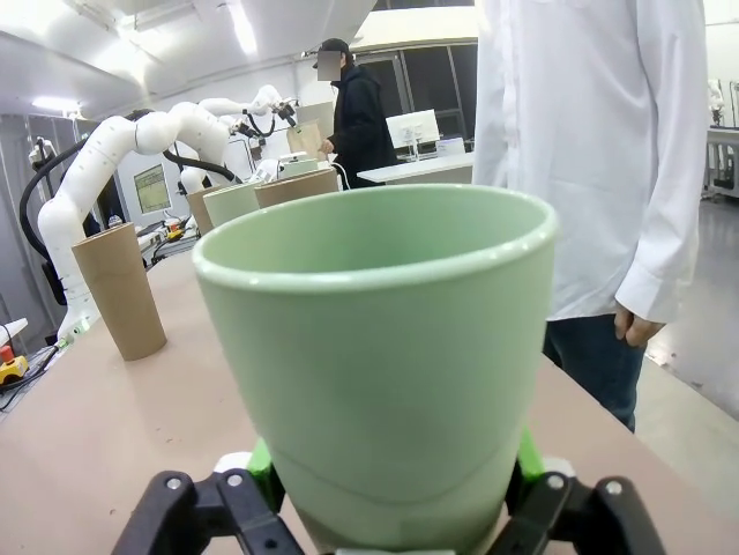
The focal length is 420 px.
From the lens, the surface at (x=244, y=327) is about 6.2 cm away.
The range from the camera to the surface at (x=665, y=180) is 39.7 cm.
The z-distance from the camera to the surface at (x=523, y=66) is 48.0 cm.
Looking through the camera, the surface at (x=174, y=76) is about 475.4 cm away.
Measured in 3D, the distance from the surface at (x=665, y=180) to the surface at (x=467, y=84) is 657.1 cm.
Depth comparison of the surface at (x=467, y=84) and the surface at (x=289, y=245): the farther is the surface at (x=467, y=84).
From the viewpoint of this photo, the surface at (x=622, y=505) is 7.3 cm away.
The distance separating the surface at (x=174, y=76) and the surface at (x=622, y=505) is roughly 620.6 cm.
